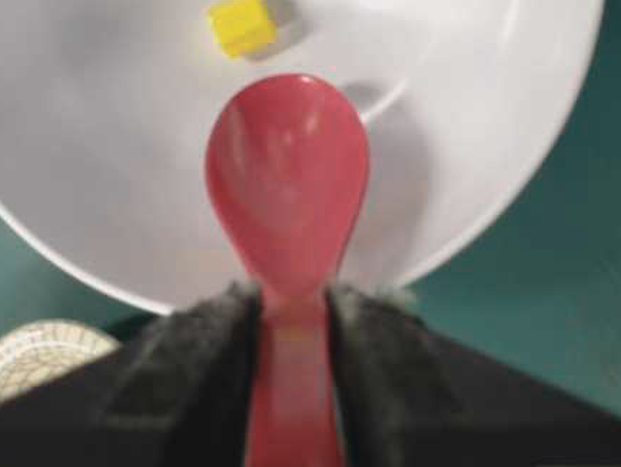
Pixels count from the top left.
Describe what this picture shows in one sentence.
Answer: A dark gripper holds a red spoon over a white bowl with a small yellow cube in it, on a green surface.
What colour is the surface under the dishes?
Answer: The surface is dark green.
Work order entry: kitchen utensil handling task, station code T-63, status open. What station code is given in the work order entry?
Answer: The station code is T-63.
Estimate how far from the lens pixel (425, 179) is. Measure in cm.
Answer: 22 centimetres
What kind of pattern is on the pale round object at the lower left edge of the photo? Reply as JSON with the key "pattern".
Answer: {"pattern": "a grid of thin, dark crisscrossing lines"}
